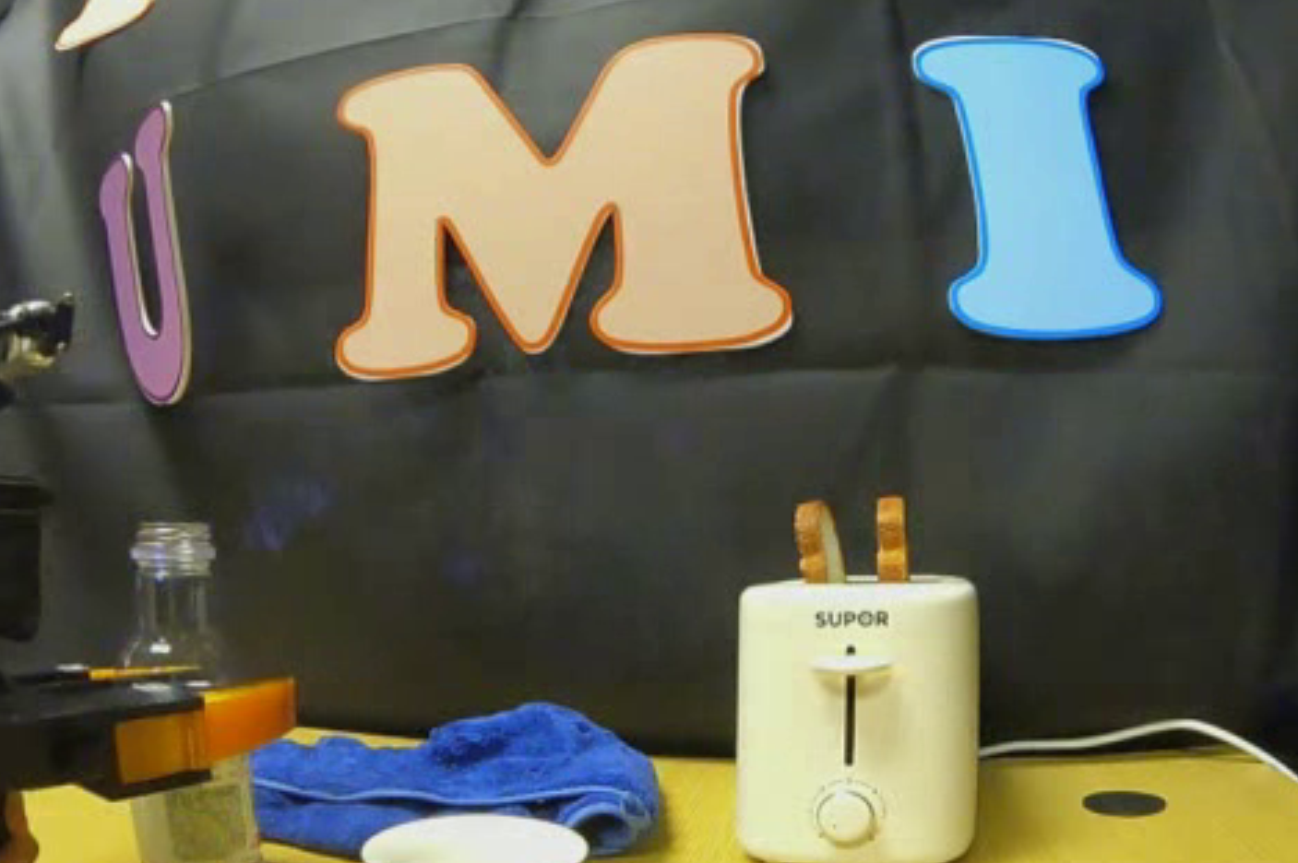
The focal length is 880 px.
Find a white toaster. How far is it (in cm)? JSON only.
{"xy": [848, 648], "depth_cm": 41.9}
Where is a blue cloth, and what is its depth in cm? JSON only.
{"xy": [529, 759], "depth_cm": 52.9}
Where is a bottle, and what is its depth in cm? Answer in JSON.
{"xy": [197, 836], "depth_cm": 34.9}
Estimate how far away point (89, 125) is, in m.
0.802
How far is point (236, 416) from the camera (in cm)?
75.2
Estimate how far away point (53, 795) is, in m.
0.517
